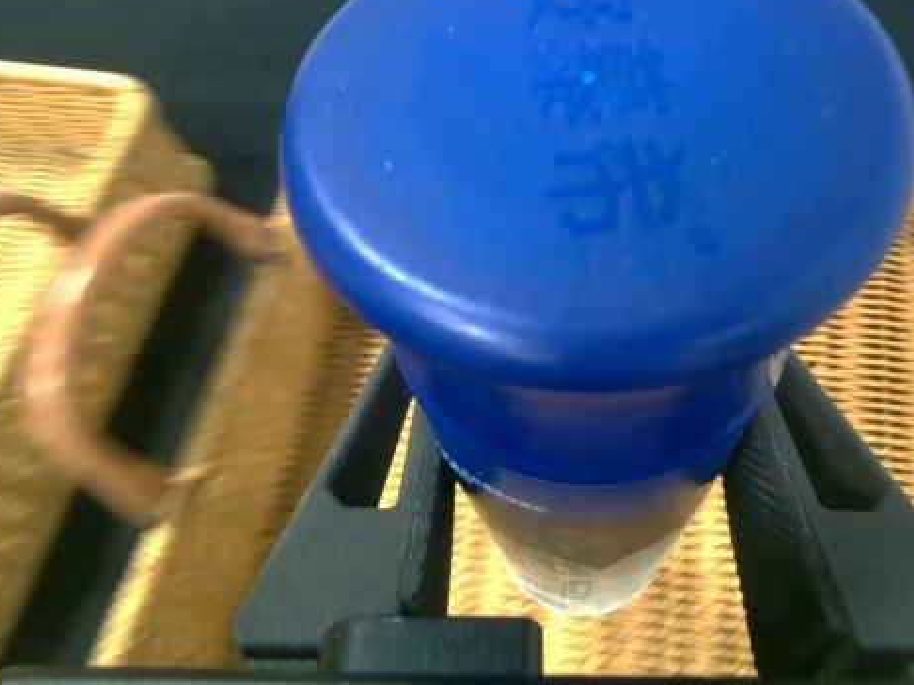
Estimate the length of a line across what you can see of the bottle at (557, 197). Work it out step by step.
Actual size ≈ 5.0 cm
Edge pixels: (325, 29), (774, 354)
Apparent size = √((774 - 325)² + (354 - 29)²) = 554 px
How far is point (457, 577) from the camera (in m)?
0.269
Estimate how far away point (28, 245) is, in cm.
34.8
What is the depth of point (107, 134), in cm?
34.6
